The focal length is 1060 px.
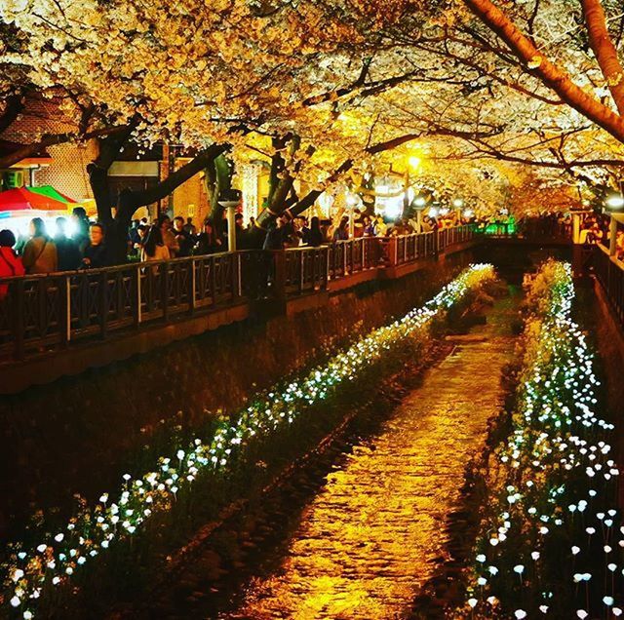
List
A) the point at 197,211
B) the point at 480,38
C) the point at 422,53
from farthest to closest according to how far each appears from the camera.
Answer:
the point at 197,211 → the point at 422,53 → the point at 480,38

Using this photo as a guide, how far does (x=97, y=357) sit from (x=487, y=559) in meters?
5.36

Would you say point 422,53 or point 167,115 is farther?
point 422,53

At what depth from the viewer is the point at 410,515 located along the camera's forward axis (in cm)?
1316

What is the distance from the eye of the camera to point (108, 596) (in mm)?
9430

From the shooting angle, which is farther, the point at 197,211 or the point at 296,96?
the point at 197,211

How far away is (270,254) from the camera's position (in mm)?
19562

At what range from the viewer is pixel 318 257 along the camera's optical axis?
73.9 ft

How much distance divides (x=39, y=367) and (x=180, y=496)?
2.09 m

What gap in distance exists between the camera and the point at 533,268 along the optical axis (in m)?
56.1

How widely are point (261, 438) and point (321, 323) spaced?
837 cm

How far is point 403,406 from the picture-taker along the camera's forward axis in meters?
19.9

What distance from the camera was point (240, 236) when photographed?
20.6m

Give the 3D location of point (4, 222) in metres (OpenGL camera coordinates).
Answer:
(-5.36, 1.52, -18.44)

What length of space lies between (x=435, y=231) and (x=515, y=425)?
26995mm

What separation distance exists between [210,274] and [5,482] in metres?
6.82

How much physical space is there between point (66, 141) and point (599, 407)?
8.78 m

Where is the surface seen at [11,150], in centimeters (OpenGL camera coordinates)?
(-599, 317, -2106)

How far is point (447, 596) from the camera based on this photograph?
10.4 meters

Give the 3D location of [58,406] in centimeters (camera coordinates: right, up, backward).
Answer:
(-290, -110, -1212)

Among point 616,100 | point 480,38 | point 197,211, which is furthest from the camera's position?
point 197,211

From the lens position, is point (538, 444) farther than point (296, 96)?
No

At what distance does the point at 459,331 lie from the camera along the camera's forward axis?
102ft
